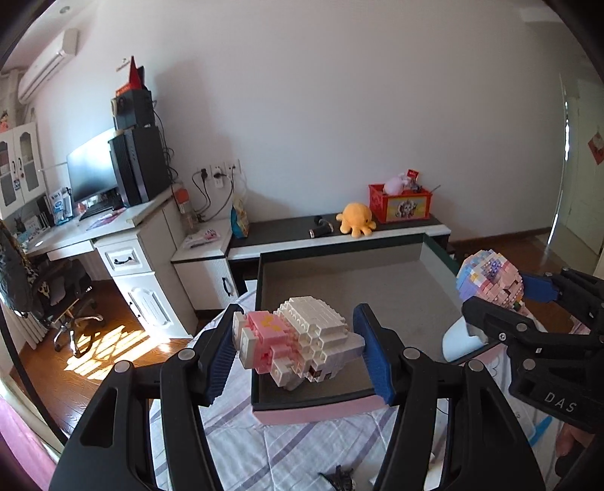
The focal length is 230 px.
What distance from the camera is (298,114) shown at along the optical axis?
1.12 m

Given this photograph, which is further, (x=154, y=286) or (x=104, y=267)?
(x=104, y=267)

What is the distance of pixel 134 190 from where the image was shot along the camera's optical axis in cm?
90.5

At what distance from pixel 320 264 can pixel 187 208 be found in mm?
1096

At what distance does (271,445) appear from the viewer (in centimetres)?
16.2

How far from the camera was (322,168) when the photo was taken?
50.19 inches

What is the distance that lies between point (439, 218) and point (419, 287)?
1.47 m

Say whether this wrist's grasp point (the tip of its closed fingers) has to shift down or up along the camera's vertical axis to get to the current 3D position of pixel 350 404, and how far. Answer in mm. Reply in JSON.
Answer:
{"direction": "down", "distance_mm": 101}

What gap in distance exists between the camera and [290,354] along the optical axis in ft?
0.28

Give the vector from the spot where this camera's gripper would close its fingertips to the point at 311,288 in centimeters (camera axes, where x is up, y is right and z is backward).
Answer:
(-2.7, 2.3, -22.6)

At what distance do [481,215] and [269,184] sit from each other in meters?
1.73

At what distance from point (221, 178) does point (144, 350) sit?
3.689 feet

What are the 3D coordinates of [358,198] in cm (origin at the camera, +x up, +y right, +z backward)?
(30.6, 38.4, -137.8)

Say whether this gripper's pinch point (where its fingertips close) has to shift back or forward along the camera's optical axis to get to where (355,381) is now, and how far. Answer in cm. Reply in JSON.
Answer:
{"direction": "forward", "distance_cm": 8.5}

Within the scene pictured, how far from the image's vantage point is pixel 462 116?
1104 mm

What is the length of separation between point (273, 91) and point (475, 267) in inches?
50.46

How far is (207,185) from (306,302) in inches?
52.05

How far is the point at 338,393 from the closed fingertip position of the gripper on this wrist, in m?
0.14

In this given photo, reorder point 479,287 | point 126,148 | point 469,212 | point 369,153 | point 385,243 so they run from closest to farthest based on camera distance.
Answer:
point 479,287 → point 385,243 → point 126,148 → point 369,153 → point 469,212

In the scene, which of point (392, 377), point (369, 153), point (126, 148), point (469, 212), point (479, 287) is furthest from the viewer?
point (469, 212)

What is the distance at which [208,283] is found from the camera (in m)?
1.13

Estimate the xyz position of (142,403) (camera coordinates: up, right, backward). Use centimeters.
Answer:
(-5.4, -5.4, -5.4)

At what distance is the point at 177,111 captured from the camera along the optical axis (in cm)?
103.1

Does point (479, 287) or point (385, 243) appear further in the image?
point (385, 243)

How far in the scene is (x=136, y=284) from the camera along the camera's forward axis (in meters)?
0.93

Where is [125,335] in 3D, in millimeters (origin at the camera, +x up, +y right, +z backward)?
(-576, -1133, -1157)
